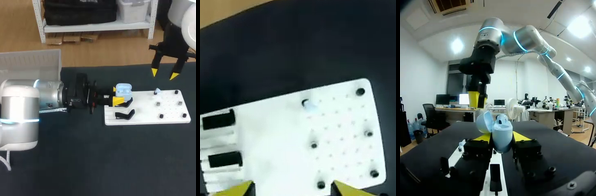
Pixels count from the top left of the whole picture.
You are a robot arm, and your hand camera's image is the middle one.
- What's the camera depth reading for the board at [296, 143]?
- about 10 inches
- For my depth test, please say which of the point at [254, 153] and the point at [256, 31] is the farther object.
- the point at [256, 31]
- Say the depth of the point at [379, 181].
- about 9 inches
